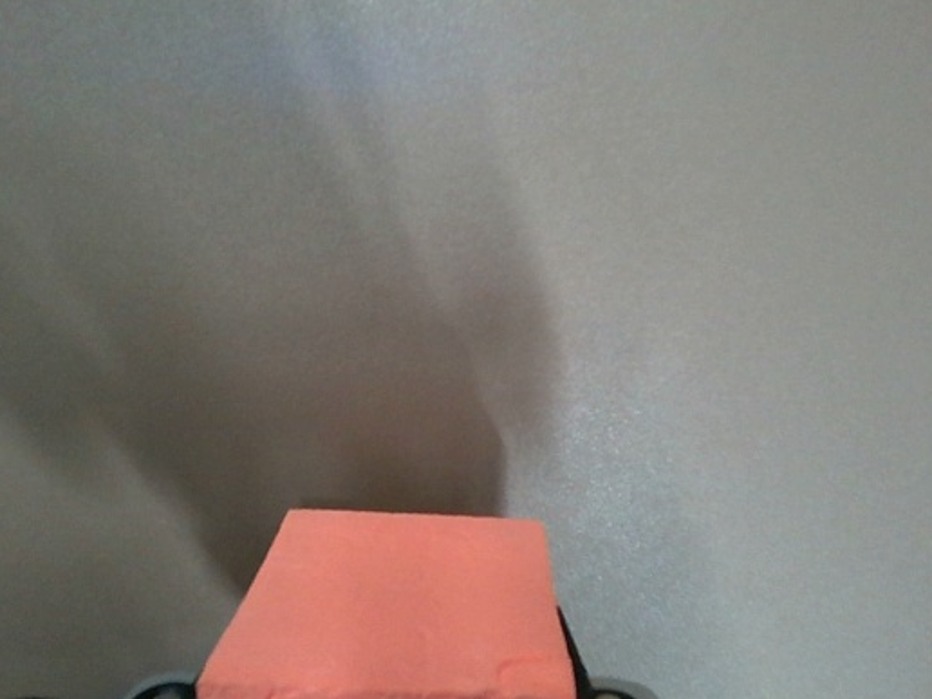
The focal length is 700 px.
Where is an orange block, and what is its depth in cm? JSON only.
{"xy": [385, 678], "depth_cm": 11.0}
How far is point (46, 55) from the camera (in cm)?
14.6
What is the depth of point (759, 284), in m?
0.168
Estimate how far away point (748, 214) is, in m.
0.163
